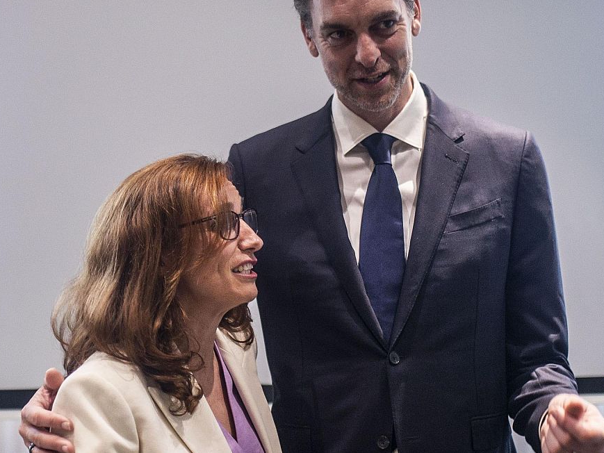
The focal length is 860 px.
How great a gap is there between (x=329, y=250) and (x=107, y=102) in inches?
66.7

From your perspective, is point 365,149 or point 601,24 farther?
point 601,24

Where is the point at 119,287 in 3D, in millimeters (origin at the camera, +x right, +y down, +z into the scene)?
(-319, 108, 1529)

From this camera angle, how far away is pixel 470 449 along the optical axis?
1.62m

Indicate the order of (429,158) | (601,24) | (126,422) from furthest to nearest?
1. (601,24)
2. (429,158)
3. (126,422)

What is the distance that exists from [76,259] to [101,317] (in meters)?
1.68

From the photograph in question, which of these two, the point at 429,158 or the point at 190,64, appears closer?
the point at 429,158

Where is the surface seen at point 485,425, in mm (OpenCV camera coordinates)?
(354, 384, 1635)

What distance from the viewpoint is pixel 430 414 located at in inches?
62.6

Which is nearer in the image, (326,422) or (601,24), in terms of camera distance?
(326,422)

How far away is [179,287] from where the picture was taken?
62.9 inches

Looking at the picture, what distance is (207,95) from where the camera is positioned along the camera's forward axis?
10.1ft

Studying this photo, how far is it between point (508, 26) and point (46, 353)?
200 centimetres

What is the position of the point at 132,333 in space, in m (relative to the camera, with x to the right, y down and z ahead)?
(-0.29, 0.18, 1.49)

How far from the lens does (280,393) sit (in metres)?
1.73

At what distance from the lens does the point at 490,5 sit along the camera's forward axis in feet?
9.79

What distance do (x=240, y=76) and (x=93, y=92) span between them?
0.52m

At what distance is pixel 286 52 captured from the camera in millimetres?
3051

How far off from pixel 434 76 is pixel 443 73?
0.11ft

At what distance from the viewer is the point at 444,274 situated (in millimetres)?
1598

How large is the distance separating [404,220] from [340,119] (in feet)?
0.84

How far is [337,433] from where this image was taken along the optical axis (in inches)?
64.0

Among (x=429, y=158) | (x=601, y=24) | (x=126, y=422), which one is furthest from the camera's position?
(x=601, y=24)
